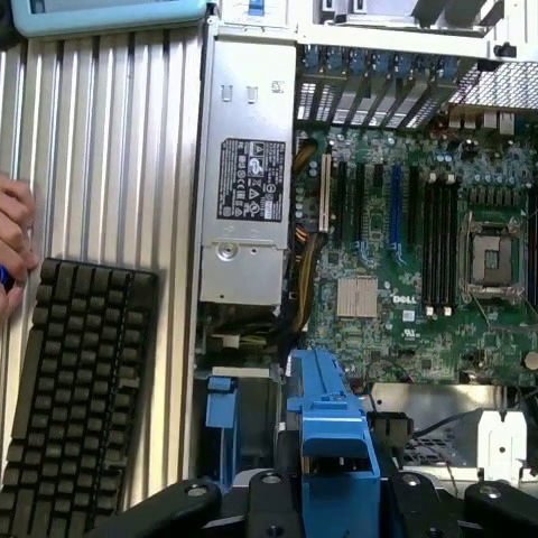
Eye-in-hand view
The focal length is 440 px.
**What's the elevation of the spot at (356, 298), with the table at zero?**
It's 2.4 centimeters up.

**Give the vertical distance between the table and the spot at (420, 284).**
It's 1.6 centimeters up.

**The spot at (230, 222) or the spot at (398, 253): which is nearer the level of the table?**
It's the spot at (398, 253).

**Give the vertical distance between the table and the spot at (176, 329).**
It's 0.0 centimeters up.

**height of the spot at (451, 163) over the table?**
Its height is 1.7 centimeters.

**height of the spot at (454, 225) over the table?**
It's 1.8 centimeters up.

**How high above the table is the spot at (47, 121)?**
It's 0.0 centimeters up.

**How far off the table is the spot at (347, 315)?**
It's 2.5 centimeters up.

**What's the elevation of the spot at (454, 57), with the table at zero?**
Its height is 16.4 centimeters.

